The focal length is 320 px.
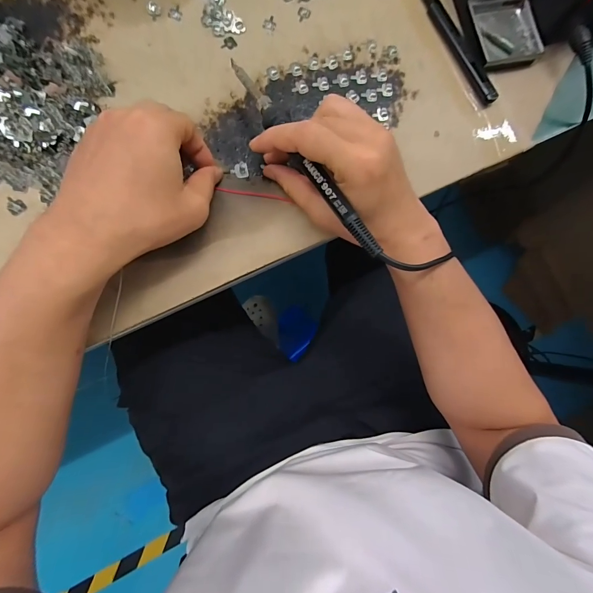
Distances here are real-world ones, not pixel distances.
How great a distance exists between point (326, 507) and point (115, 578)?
104.3cm

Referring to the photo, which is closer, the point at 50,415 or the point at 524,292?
the point at 50,415

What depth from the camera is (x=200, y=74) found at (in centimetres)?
28.7

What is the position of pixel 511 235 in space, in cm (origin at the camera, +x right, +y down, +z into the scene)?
(70.1, -20.0, 103.0)

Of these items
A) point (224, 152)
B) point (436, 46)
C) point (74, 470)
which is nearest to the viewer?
point (224, 152)

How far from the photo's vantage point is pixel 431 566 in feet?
0.70

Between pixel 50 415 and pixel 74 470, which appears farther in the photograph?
pixel 74 470

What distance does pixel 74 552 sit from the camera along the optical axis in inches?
35.52

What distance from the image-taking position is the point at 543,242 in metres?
0.98

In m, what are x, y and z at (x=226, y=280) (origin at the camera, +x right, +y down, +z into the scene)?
(-0.060, -0.014, 0.273)

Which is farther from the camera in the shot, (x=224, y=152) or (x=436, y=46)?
(x=436, y=46)

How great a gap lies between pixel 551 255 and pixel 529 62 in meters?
0.85

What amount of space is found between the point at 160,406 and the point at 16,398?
0.20 m

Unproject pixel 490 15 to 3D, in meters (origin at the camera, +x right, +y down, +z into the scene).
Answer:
(0.200, -0.292, 0.321)

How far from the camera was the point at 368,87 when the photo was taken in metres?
0.31

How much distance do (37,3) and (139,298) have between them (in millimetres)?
277

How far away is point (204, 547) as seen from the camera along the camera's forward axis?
29.7 centimetres

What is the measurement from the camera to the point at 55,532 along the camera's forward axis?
34.81 inches

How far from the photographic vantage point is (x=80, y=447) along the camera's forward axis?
90.9cm

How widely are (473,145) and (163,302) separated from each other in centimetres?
33.7

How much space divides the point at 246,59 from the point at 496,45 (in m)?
0.25

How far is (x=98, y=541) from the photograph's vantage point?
0.92 m

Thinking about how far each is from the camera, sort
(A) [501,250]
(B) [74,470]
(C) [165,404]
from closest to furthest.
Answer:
(C) [165,404] → (B) [74,470] → (A) [501,250]
